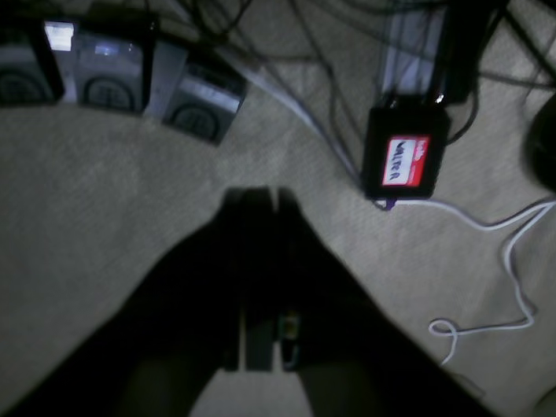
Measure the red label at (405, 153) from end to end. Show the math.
Real span ≈ 6.9 cm
Endpoints: (401, 186), (409, 134)
Span in pixels = √((409 − 401)² + (186 − 134)²) = 53 px
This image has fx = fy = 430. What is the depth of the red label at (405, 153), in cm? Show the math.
Distance from the camera = focal length × real span / span in pixels = 430 × 6.9 / 53 = 56.0 cm
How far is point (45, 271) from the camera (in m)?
0.793
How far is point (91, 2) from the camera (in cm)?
49.5
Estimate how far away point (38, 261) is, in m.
0.776
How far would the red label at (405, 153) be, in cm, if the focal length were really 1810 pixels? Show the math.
Distance from the camera = focal length × real span / span in pixels = 1810 × 6.9 / 53 = 235.6 cm
